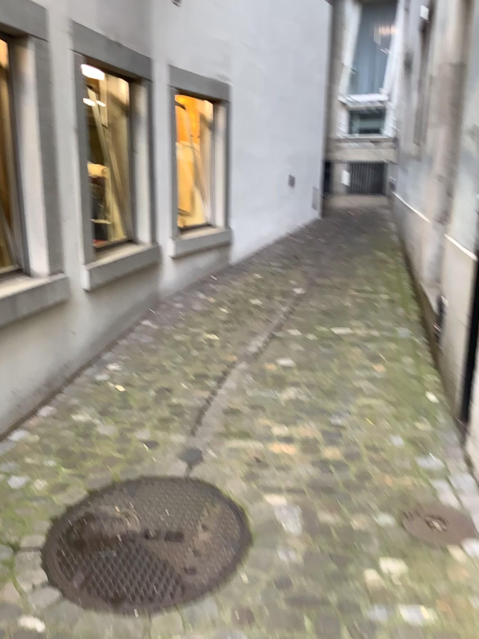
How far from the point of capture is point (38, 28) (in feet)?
8.78

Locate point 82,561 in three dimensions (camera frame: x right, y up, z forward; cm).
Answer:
(-55, -84, 197)

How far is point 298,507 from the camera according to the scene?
2251 mm

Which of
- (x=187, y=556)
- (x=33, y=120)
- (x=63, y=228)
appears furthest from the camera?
(x=63, y=228)

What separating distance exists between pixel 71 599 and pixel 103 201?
2.49m

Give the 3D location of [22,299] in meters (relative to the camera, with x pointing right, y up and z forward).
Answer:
(-1.03, 0.10, 2.69)

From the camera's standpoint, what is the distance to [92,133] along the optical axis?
336cm

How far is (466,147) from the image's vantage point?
3172 mm

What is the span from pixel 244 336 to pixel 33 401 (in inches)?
62.8

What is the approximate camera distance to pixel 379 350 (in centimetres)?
380

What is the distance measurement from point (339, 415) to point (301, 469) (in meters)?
0.54

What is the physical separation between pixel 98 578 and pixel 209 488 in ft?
2.04

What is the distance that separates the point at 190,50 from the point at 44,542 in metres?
3.84

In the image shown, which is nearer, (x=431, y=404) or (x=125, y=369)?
(x=431, y=404)

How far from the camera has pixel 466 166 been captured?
3.18m

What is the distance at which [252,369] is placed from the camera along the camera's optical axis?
352cm

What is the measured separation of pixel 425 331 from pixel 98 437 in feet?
8.01

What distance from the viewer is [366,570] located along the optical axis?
1923mm

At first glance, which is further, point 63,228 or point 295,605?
point 63,228

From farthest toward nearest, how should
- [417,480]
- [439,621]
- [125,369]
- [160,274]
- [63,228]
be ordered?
[160,274], [125,369], [63,228], [417,480], [439,621]

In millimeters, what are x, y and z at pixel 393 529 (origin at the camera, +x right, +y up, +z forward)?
(573, -781, 2132)

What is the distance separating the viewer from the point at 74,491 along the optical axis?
237 cm
